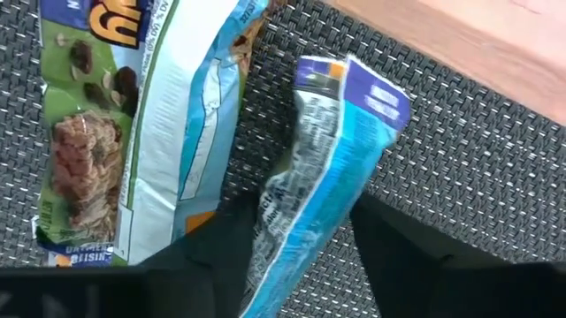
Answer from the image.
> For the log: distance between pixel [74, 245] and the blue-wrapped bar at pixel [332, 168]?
Approximately 8.9cm
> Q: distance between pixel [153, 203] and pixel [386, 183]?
Approximately 8.3cm
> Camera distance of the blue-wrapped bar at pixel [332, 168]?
Approximately 8.0cm
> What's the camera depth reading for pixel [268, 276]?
Approximately 9.2cm
